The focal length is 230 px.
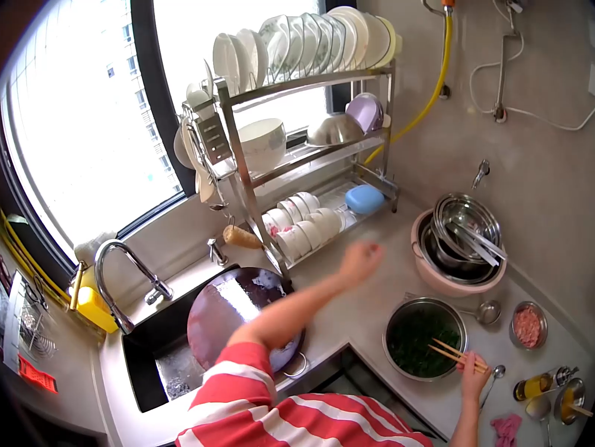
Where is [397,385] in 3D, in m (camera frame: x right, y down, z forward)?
(0.240, 0.406, 0.427)

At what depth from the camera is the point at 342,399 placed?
10.59 inches

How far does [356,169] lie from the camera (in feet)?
3.264

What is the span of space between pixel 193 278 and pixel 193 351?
0.971ft

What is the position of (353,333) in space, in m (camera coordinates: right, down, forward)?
(0.148, 0.301, 0.560)

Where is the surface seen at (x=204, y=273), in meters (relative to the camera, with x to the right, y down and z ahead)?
(-0.353, 0.181, 0.797)

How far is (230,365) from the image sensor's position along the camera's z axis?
0.240 meters

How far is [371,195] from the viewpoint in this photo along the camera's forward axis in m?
0.824

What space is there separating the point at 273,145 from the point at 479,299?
757 millimetres

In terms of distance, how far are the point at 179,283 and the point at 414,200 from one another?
0.959 metres

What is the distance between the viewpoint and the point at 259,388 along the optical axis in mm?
218

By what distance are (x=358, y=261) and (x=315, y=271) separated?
335mm

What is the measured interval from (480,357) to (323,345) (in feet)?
1.313

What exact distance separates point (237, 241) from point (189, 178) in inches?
10.27

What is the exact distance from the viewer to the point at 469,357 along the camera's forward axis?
12.35 inches

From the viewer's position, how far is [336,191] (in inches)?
38.90

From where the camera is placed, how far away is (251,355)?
27.2 cm

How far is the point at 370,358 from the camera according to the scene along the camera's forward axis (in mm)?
506
